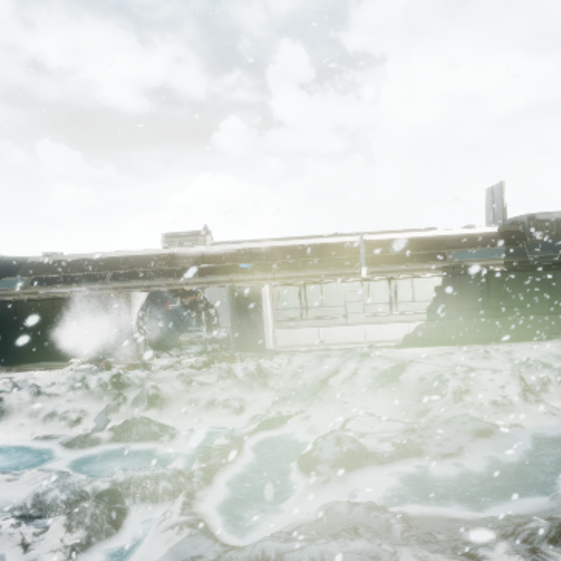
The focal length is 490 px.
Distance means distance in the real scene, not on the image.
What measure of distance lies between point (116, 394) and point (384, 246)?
12.2m

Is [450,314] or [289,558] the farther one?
[450,314]

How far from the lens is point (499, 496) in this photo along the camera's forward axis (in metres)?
9.27

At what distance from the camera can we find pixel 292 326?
19.9m

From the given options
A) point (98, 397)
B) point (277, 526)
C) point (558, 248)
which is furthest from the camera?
point (558, 248)

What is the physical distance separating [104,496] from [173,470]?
1.38 meters

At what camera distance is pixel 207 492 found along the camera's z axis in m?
10.5

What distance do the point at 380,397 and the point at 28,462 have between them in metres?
9.88

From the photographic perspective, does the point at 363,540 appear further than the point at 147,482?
No

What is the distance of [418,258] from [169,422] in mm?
15858

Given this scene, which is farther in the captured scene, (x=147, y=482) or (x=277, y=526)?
(x=147, y=482)

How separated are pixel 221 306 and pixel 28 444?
795 cm

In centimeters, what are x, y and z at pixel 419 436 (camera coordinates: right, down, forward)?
(339, 380, 1151)

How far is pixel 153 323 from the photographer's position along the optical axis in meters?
30.5

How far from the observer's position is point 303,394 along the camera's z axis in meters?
15.7

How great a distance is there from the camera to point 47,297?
21623 mm

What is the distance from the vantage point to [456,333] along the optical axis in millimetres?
18839

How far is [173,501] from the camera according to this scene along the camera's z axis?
395 inches

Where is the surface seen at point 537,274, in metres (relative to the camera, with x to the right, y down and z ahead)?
(10.00, -0.19, 18.23)

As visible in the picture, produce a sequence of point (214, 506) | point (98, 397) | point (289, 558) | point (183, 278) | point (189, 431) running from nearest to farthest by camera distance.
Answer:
point (289, 558) < point (214, 506) < point (189, 431) < point (98, 397) < point (183, 278)

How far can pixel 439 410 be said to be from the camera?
13306 millimetres

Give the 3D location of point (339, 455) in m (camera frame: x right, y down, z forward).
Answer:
(1.35, 3.94, 10.87)

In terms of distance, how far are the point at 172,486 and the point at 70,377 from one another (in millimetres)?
8764
